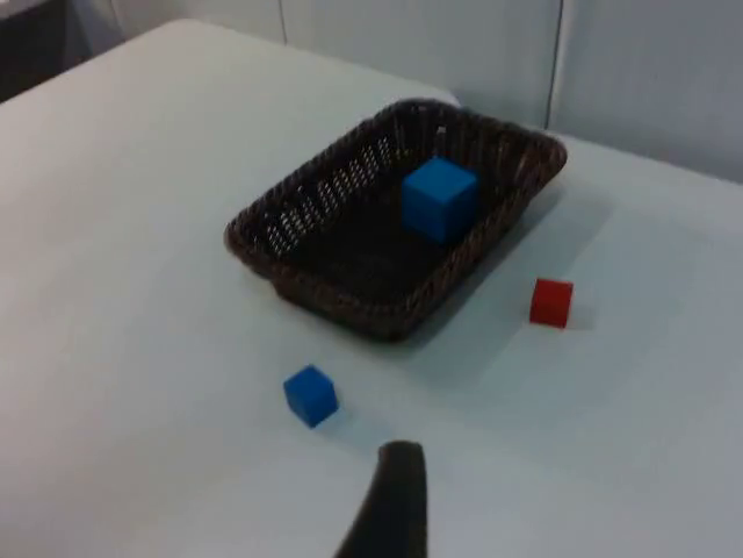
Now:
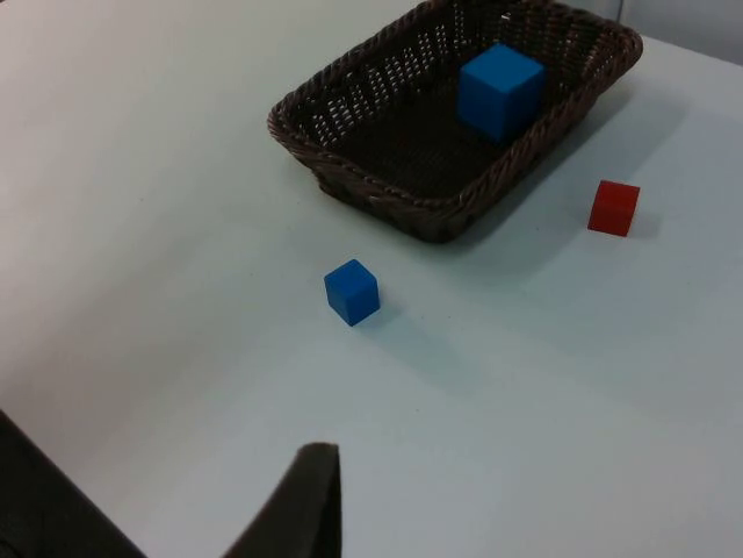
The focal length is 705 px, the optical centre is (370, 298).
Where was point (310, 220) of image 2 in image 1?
[268, 326]
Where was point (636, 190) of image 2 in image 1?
[570, 285]
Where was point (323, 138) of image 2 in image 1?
[277, 248]
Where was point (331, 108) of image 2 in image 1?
[284, 220]
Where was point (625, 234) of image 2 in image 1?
[563, 326]
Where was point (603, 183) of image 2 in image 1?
[539, 280]
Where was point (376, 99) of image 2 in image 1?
[326, 208]
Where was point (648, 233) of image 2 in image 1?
[582, 324]
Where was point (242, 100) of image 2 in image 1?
[199, 212]
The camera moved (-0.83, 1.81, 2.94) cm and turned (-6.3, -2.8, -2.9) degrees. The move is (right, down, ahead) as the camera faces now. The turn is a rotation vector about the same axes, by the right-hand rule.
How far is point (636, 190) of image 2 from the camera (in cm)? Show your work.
Match in image 1: (570, 285)
Lens distortion: small
Without the rotation = (570, 285) rotated by (6.3, 2.8, 2.9) degrees = (612, 218)
Shift in y = 218 - 190 = 28 px
Pixels from centre = 218 - 298 = -80 px
Depth = (focal length * move down - pixels from centre * move ahead) / shift = (705 * 1.81 - (-80) * 2.94) / 28 = (1276.05 - (-235.2)) / 28 = 1511.25 / 28 = 54.0 cm
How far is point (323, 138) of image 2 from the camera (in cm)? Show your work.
Match in image 1: (277, 248)
Lens distortion: small
Without the rotation = (277, 248) rotated by (6.3, 2.8, 2.9) degrees = (315, 166)
Shift in y = 166 - 138 = 28 px
Pixels from centre = 166 - 298 = -132 px
Depth = (focal length * move down - pixels from centre * move ahead) / shift = (705 * 1.81 - (-132) * 2.94) / 28 = (1276.05 - (-388.08)) / 28 = 1664.13 / 28 = 59.4 cm
